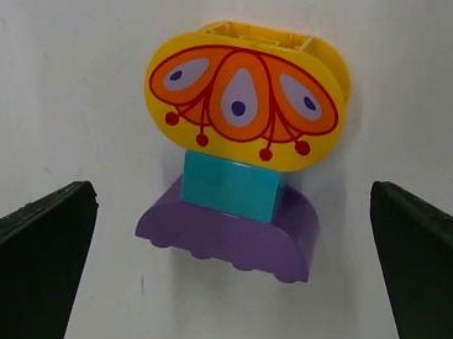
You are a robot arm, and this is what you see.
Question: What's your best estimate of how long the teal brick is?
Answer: 0.032 meters.

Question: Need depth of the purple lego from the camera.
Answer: 0.160 meters.

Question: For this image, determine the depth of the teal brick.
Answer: 0.158 meters.

